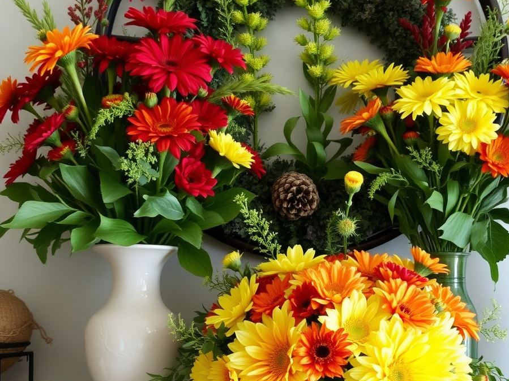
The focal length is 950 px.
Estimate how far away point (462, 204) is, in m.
1.279
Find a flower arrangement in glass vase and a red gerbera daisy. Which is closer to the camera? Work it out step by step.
Flower arrangement in glass vase: pixel (321, 347), depth ≈ 105.1 cm
Red gerbera daisy: pixel (170, 64), depth ≈ 119.1 cm
Depths: 105.1 < 119.1
Closer to the camera: flower arrangement in glass vase
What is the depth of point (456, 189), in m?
1.261
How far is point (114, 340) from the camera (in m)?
1.218
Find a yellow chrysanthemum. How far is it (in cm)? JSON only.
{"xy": [410, 377], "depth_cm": 105.6}
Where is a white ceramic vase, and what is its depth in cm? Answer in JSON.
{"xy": [129, 343], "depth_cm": 121.6}
